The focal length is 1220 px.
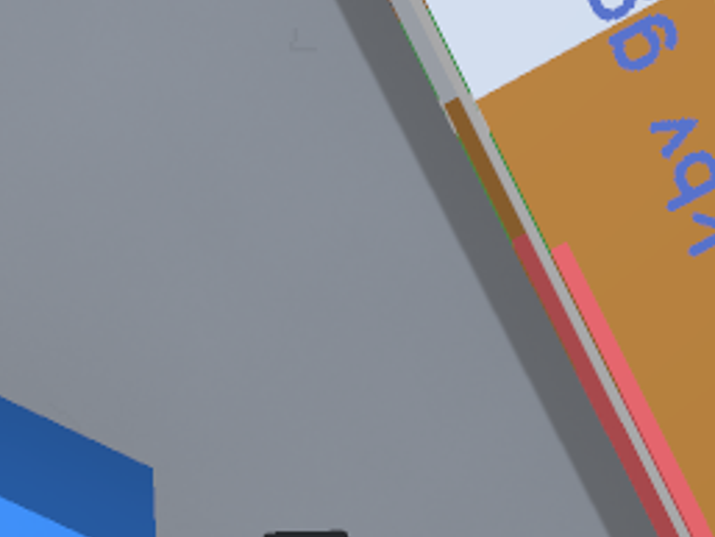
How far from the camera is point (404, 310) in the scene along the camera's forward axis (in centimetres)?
14.7

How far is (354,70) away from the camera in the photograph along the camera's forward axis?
0.470 ft

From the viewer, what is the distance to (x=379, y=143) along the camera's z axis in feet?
0.475

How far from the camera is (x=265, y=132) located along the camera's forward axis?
0.142 metres

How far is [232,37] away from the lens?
0.140 metres

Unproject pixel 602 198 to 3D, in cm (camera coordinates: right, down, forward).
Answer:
(2.6, -0.7, 13.5)

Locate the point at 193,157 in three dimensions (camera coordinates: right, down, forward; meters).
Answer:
(-0.019, -0.013, 0.141)

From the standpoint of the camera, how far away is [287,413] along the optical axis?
0.479 ft

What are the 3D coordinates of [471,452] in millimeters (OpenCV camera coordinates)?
(14, 22, 150)

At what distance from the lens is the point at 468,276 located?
0.148 meters

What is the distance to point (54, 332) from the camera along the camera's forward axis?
0.459ft

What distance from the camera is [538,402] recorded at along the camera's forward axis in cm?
15.1
